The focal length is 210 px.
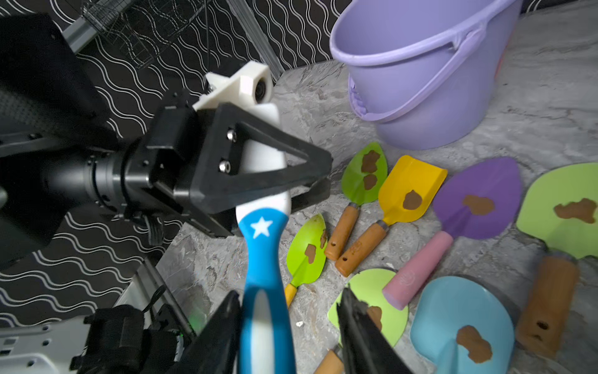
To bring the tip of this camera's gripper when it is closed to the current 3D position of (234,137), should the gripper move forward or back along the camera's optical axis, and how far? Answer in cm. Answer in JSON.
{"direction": "forward", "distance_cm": 3.5}

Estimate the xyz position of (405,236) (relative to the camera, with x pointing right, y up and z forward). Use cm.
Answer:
(15.6, -6.7, 28.2)

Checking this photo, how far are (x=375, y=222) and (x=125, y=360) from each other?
38.8 cm

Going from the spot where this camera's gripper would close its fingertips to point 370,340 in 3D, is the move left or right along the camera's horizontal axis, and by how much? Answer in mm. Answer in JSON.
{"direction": "right", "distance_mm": 24}

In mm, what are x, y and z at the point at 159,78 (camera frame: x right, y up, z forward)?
(-338, 254, 544)

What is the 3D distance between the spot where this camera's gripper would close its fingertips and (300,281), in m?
0.24

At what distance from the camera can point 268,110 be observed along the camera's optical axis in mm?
148

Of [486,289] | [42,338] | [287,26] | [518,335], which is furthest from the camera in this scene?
[287,26]

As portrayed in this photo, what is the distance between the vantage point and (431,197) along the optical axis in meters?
0.28

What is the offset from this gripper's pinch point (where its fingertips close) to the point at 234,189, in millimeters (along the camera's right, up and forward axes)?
(-32, 47, 21)

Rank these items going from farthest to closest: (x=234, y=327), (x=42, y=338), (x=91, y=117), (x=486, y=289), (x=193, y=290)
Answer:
1. (x=193, y=290)
2. (x=42, y=338)
3. (x=486, y=289)
4. (x=91, y=117)
5. (x=234, y=327)

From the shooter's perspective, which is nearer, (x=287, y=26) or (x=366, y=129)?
(x=366, y=129)

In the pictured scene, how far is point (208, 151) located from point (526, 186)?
13.58 inches

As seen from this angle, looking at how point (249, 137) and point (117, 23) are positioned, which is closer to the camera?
point (249, 137)

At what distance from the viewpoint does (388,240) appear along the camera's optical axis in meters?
0.29

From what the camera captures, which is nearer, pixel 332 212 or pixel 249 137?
pixel 249 137

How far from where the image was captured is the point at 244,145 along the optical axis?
0.465ft

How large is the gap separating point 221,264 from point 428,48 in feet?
1.48

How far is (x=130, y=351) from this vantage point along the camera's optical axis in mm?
294

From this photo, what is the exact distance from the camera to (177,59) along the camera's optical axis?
1.857 ft

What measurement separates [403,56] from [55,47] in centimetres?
26.1

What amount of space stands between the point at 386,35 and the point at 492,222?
0.958 feet

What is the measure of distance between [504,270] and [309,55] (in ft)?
2.27

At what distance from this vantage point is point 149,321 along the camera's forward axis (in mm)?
425

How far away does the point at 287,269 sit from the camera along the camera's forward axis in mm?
349

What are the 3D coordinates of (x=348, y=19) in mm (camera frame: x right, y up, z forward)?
(90, 229, 314)

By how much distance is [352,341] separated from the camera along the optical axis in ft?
0.24
